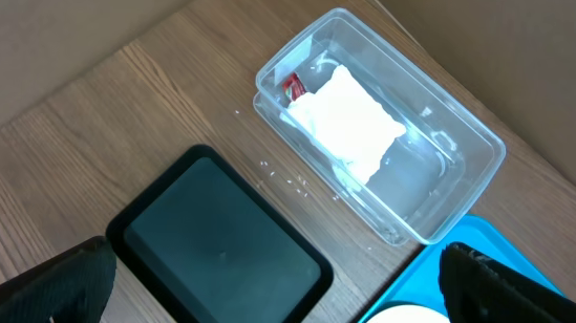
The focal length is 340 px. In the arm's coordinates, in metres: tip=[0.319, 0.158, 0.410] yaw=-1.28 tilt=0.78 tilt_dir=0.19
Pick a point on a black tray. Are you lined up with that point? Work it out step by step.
Black tray: at (213, 251)
Spot straight below the gripper: (248, 249)
Error right in the picture ≈ -0.049 m
Error up in the picture ≈ -0.003 m
Picture right, in the arm's axes = (cos(yaw), sin(yaw)) = (cos(-1.28), sin(-1.28)) = (0.287, -0.958)
Picture up, in the arm's axes = (-sin(yaw), cos(yaw)) = (0.958, 0.287)
Move = error right × picture right + error up × picture up = -0.049 × (0.287, -0.958) + (-0.003) × (0.958, 0.287) = (-0.017, 0.046) m
New position = tip + move = (0.319, 0.158) + (-0.017, 0.046) = (0.302, 0.204) m
Distance to move = √((-0.017)² + 0.046²) = 0.049 m
Lined up (within 0.02 m)? 0.049 ≥ 0.02, so no
